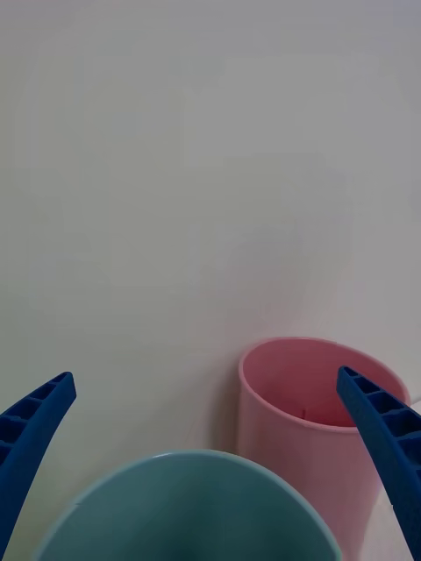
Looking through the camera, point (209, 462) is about 9.7 inches away.
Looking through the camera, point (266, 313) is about 15.8 inches away.
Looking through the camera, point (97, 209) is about 11.0 inches away.
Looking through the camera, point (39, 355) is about 11.5 inches away.
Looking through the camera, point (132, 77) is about 10.3 inches away.
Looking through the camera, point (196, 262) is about 13.3 inches away.
